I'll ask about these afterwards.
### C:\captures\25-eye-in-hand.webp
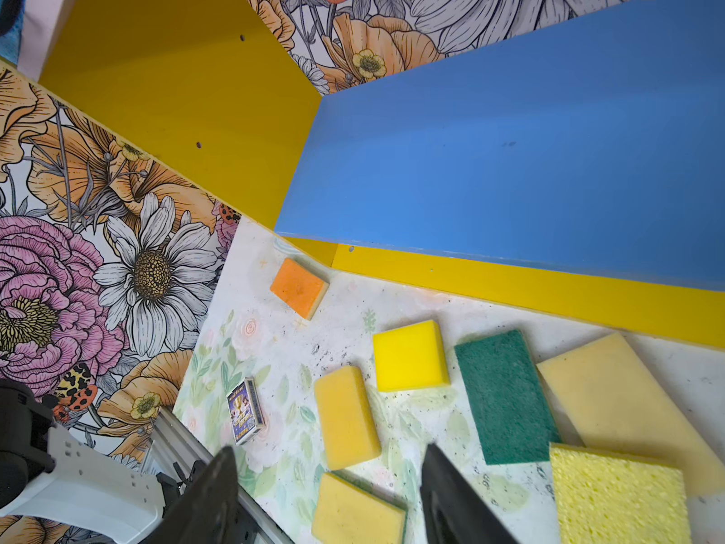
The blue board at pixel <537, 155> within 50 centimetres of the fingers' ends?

yep

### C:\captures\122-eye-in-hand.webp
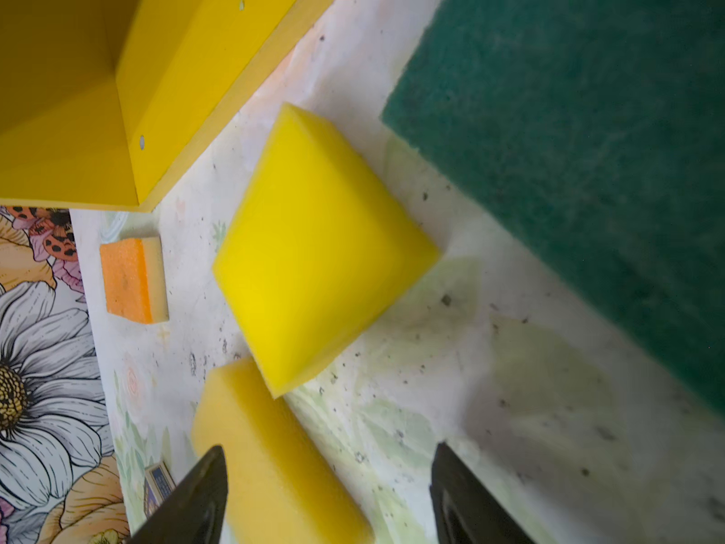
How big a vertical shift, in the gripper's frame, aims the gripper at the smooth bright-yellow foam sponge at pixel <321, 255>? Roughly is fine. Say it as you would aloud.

five centimetres up

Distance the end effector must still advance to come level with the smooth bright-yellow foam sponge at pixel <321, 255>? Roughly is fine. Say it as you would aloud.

three centimetres

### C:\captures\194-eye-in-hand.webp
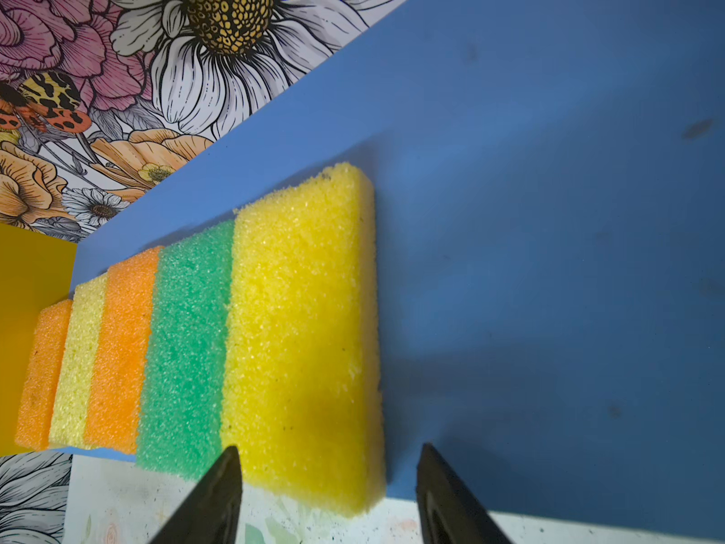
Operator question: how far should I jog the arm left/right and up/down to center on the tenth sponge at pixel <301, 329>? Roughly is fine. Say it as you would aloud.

one centimetre to the left; two centimetres up

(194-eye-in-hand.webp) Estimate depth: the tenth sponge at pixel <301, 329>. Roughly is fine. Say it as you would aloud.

twelve centimetres

